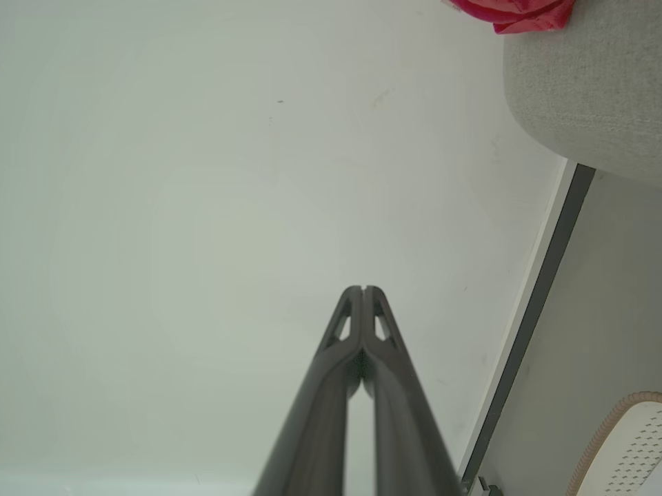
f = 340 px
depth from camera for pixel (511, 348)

Roughly 30 inches.

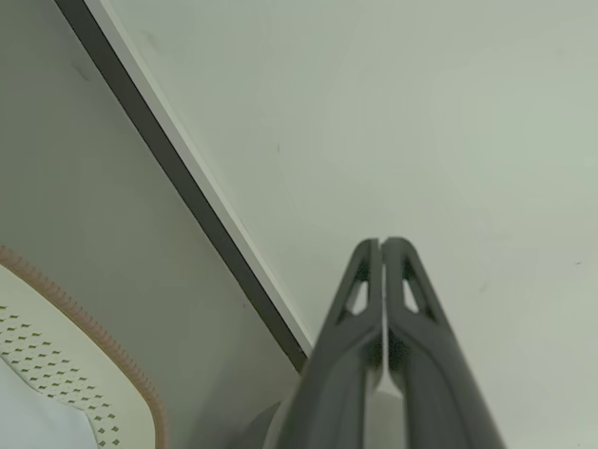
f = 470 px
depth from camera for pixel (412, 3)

Roughly 22 inches.

